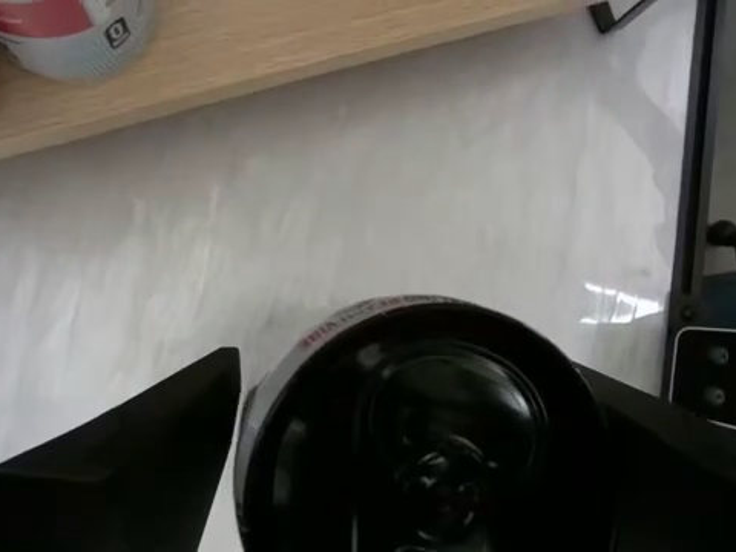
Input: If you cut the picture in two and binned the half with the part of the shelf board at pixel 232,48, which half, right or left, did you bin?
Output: Left.
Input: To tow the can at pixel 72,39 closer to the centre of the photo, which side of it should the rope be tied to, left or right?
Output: Right.
